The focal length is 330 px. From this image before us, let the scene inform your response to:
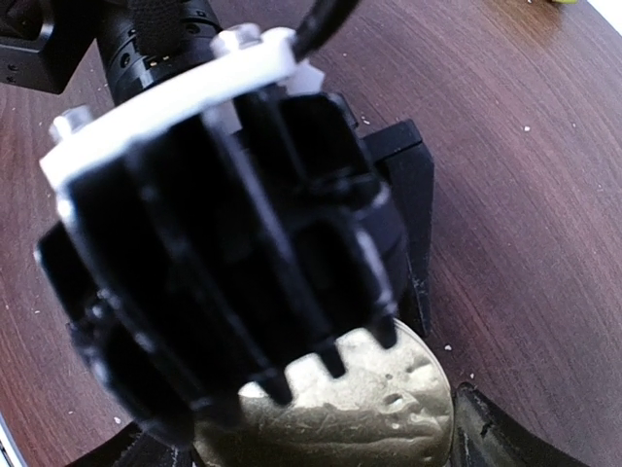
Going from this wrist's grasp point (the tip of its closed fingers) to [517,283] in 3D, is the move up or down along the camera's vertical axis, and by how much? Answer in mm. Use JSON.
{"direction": "up", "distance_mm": 26}

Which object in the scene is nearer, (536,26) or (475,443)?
(475,443)

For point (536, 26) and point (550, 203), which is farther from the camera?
point (536, 26)

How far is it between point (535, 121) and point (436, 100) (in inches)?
3.01

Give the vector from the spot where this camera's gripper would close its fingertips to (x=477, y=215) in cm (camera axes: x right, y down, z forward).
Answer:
(8.8, -6.3, 7.5)

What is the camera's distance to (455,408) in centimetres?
7.8

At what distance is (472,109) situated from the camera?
0.606ft

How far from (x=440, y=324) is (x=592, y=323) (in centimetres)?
11.2

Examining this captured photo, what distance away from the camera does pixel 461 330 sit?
15.2 centimetres

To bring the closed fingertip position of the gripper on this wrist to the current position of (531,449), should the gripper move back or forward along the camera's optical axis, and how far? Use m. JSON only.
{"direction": "back", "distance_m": 0.041}

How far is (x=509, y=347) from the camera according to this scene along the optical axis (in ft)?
0.490

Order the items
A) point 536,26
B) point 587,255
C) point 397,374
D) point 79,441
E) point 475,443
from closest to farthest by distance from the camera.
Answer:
point 475,443 < point 397,374 < point 79,441 < point 587,255 < point 536,26

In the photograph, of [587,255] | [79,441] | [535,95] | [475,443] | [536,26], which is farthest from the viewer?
[536,26]

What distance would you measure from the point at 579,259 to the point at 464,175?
0.096 meters

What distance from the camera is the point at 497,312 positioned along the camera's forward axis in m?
0.154

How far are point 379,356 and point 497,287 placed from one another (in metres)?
0.106

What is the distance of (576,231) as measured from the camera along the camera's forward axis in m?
0.166

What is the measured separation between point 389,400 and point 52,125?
270mm

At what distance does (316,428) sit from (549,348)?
0.492 ft

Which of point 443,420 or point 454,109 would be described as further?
point 454,109

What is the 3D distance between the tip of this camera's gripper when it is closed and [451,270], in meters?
0.102

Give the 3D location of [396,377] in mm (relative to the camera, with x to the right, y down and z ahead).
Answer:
(23, 42, 86)

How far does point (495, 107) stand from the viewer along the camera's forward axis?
0.610ft

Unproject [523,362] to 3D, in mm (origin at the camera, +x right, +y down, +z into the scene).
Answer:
(114, 72, 147)

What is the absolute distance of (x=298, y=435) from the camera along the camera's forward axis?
8.2 centimetres

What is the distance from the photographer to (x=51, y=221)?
0.541 ft

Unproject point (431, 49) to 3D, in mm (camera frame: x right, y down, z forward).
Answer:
(81, -127, 197)
